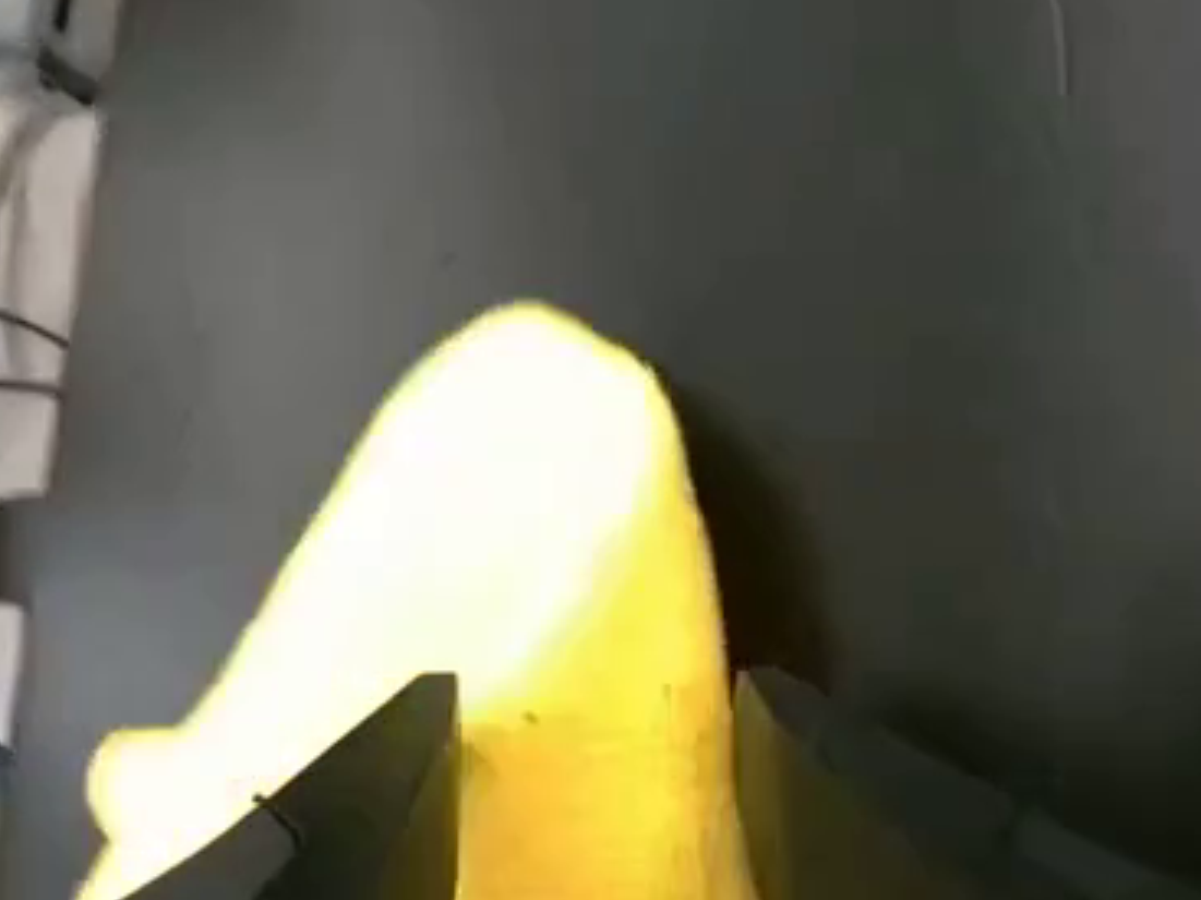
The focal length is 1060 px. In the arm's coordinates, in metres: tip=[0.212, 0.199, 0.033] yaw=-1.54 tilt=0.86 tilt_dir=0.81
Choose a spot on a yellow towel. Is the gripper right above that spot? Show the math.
Yellow towel: pixel (499, 561)
Going straight down, the gripper lands at: (590, 714)
Error right in the picture ≈ -0.015 m
Error up in the picture ≈ 0.018 m
Picture right, in the arm's axes = (cos(yaw), sin(yaw)) = (cos(-1.54), sin(-1.54)) = (0.031, -1.000)
Picture up, in the arm's axes = (-sin(yaw), cos(yaw)) = (1.000, 0.031)
Move = error right × picture right + error up × picture up = -0.015 × (0.031, -1.000) + 0.018 × (1.000, 0.031) = (0.018, 0.016) m
Target = tip + move = (0.212, 0.199) + (0.018, 0.016) = (0.230, 0.215) m
Distance to move = √(0.018² + 0.016²) = 0.024 m
Lined up (within 0.02 m)? 0.024 ≥ 0.02, so no
